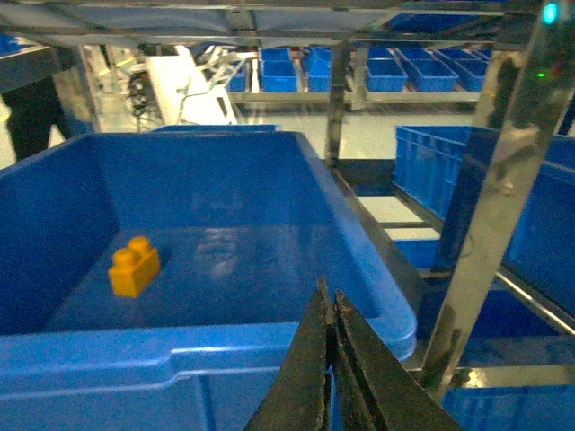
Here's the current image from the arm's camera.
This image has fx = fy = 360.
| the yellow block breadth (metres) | 0.073 |
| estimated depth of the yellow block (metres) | 0.459 |
